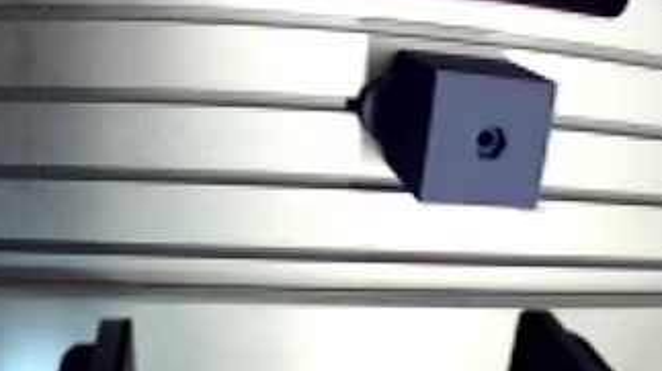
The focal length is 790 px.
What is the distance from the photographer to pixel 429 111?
0.420m

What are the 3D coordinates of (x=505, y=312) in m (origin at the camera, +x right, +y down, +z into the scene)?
(0.124, 0.087, 0.542)

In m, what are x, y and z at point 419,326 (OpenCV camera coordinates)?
(0.061, 0.095, 0.532)

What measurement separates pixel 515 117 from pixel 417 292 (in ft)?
0.519

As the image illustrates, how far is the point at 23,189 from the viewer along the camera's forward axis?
0.459 meters

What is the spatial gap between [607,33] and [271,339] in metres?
0.304

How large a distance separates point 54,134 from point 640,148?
395 mm

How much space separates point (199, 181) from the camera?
0.483 m

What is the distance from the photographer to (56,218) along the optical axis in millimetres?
470

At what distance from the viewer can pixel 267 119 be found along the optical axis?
0.475 m

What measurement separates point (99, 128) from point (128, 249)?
3.23 inches

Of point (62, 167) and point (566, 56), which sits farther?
point (566, 56)

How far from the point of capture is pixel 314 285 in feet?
1.703

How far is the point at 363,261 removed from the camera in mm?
522

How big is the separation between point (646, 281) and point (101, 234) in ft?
1.319

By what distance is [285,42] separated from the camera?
0.462 meters

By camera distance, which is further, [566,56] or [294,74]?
[566,56]

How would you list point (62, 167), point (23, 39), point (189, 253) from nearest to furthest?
1. point (23, 39)
2. point (62, 167)
3. point (189, 253)

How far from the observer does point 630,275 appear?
566mm

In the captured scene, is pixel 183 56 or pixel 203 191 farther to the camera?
pixel 203 191

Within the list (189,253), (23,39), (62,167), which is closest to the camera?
(23,39)

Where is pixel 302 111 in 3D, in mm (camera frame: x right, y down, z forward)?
(-17, -45, 479)

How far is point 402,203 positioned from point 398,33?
10.9 centimetres
